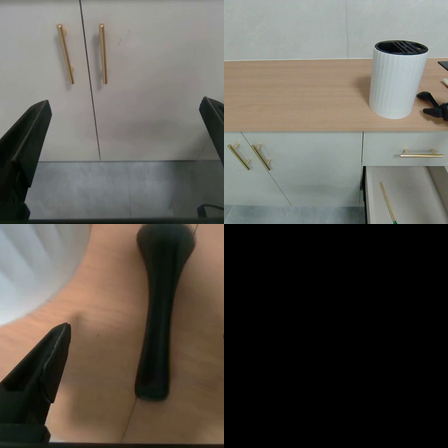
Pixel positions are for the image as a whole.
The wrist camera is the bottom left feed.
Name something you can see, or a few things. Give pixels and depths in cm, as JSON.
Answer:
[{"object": "black utensil", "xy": [160, 317], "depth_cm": 14.7}]

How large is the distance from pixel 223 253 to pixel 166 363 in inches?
4.79

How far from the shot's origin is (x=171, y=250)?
158 mm

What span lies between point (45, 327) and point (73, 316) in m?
0.023

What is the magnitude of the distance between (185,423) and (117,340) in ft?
0.242

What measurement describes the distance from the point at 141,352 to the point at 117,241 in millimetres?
102

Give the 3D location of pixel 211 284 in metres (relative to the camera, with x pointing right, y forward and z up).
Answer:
(0.086, 0.166, 0.044)

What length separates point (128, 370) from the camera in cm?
14.4

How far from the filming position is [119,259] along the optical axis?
174mm

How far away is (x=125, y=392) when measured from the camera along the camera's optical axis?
0.139m

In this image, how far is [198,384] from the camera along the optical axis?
138 mm

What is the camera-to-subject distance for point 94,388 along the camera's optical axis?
14.1 centimetres

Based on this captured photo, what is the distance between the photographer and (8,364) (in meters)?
0.151

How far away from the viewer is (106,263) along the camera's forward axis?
17.4 cm

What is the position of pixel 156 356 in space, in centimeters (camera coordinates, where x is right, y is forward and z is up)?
(3.2, 14.1, -1.5)
